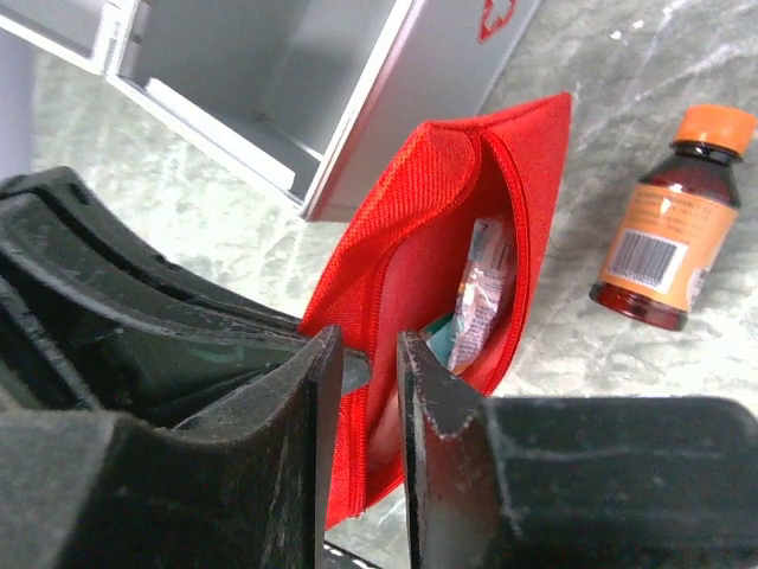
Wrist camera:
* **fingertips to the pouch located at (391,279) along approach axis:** 0.03 metres
